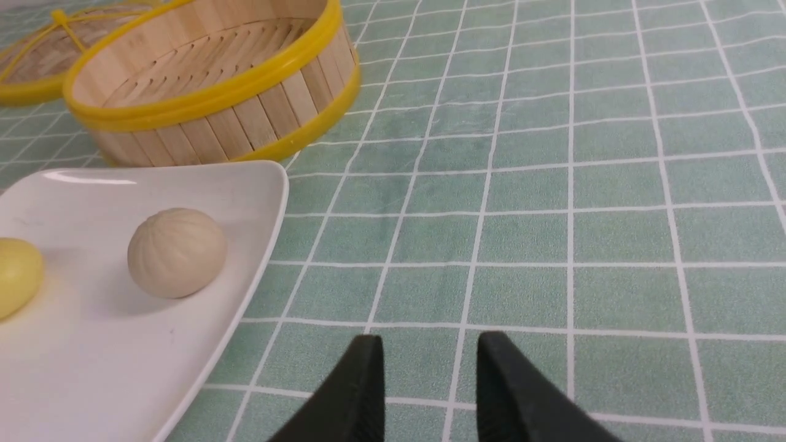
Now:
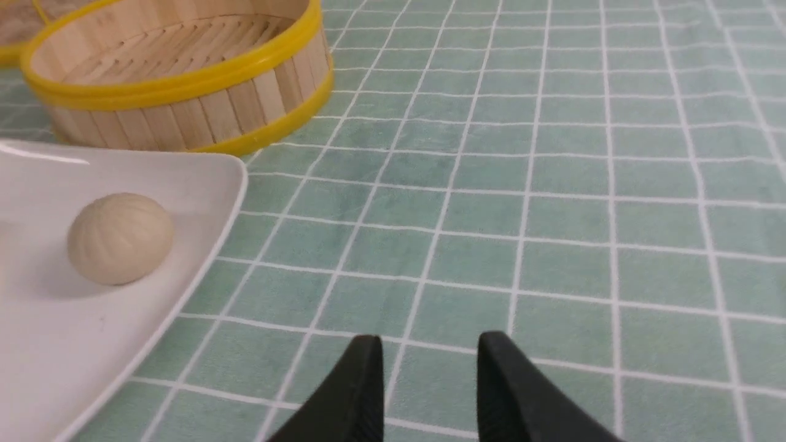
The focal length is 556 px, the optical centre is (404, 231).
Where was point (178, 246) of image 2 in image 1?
[231, 254]
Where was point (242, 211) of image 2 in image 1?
[287, 214]
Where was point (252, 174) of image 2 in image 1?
[292, 177]
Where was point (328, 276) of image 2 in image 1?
[378, 269]
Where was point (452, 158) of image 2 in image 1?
[488, 138]
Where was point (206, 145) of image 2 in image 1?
[245, 153]
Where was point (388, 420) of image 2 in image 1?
[457, 405]
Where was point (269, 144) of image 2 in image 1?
[305, 146]
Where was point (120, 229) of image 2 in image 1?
[175, 243]
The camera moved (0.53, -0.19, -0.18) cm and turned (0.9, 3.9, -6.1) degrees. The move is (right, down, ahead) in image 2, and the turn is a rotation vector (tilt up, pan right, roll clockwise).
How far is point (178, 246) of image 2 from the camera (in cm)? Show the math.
Same point in image 1: (231, 254)
Lens distortion: small
Corrected for the turn = (231, 254) rotated by (-0.9, -3.9, 6.1) degrees = (187, 242)
Disparity in x = 187 - 178 = 9 px, too small to triangulate
Depth ≈ 32.1 cm
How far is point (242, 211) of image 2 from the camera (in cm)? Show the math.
Same point in image 1: (287, 214)
Lens distortion: small
Corrected for the turn = (287, 214) rotated by (-0.9, -3.9, 6.1) degrees = (249, 208)
Disparity in x = 249 - 242 = 7 px, too small to triangulate
Depth ≈ 35.0 cm
